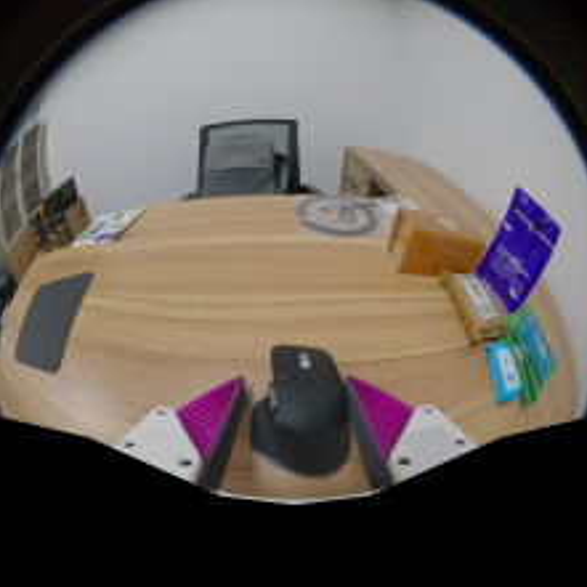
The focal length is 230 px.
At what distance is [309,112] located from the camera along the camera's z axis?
1.130m

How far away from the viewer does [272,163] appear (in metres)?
0.770

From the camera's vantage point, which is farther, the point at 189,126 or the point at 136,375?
the point at 189,126

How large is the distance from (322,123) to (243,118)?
1.679 feet

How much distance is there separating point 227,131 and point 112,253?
76.3 cm

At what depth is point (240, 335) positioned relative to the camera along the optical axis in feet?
0.782

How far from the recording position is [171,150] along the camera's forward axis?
1232 mm

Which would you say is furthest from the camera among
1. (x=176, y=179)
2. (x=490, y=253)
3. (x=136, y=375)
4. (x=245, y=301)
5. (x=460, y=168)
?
(x=176, y=179)

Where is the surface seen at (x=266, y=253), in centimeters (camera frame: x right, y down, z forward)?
(-3.9, -5.8, 33.6)

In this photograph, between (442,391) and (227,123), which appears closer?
(442,391)

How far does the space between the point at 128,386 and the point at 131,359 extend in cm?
3.3

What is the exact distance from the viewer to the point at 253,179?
0.775 meters

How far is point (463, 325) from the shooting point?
0.830 ft

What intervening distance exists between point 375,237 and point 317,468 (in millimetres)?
356

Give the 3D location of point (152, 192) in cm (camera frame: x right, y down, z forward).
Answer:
(-110.5, -79.1, 144.6)

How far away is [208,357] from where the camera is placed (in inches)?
8.60

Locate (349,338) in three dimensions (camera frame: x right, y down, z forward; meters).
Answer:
(0.060, 0.048, 0.241)

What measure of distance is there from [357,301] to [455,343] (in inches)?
5.61

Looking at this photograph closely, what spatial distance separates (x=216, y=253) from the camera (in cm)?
33.3

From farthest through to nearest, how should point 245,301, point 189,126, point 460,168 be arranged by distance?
point 189,126 → point 460,168 → point 245,301

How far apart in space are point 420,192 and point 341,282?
54.6cm

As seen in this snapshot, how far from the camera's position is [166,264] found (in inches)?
12.38

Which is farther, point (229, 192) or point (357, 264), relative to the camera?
point (229, 192)
